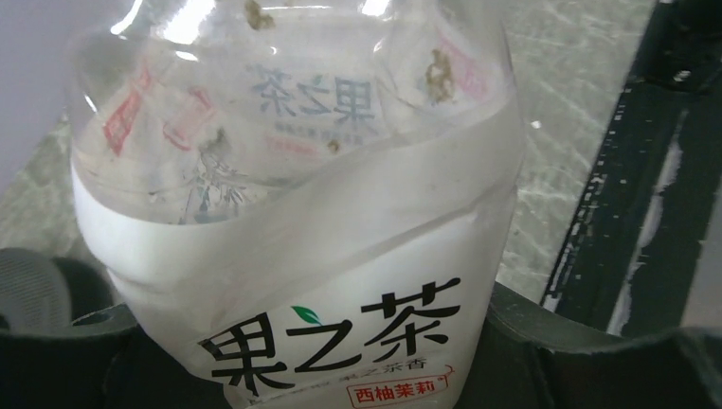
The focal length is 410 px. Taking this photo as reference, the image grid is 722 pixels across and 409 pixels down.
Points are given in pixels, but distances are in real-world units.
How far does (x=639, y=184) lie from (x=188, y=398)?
19.06 inches

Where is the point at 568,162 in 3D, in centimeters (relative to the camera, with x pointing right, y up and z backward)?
(23.3, 4.7, -45.4)

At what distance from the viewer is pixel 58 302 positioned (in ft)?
1.43

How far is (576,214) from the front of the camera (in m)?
0.43

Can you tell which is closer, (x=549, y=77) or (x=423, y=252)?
(x=423, y=252)

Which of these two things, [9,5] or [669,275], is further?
[9,5]

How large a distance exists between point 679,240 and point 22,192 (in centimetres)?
82.0

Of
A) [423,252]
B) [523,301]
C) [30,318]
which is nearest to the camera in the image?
[423,252]

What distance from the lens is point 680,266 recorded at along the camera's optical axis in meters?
0.40

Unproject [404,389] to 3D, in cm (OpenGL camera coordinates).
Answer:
(0.9, -3.8, -8.4)

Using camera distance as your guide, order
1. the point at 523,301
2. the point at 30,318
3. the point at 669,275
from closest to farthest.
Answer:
the point at 523,301 → the point at 669,275 → the point at 30,318

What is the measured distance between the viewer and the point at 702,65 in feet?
1.48

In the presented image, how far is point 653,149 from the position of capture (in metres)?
0.44

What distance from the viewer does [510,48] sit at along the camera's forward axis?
510 mm

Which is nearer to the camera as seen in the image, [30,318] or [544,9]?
[30,318]

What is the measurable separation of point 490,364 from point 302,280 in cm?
4.3

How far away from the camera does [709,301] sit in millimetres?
384

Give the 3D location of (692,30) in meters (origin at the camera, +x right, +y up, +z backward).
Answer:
(0.380, 0.200, -0.457)

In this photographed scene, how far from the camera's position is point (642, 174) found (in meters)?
0.43

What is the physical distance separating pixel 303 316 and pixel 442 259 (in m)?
0.03

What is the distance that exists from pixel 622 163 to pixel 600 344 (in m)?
0.46

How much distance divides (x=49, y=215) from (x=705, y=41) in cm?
84.7

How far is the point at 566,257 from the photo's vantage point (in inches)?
16.63
